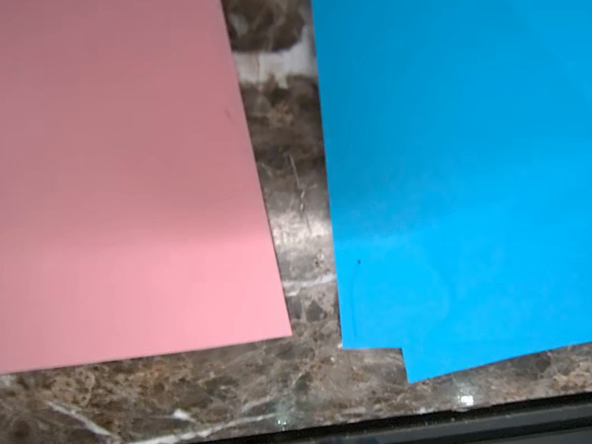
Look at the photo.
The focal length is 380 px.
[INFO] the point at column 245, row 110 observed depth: 5.5in
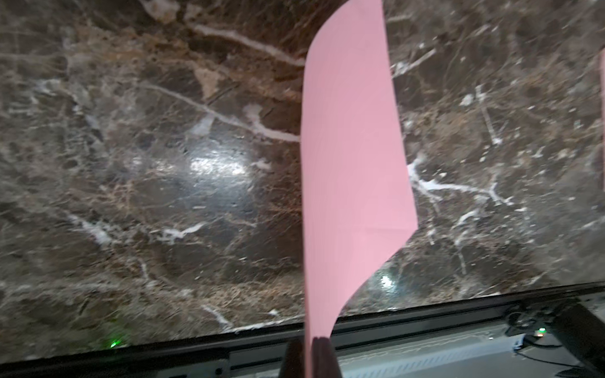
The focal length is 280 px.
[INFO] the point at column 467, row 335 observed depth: 15.3in
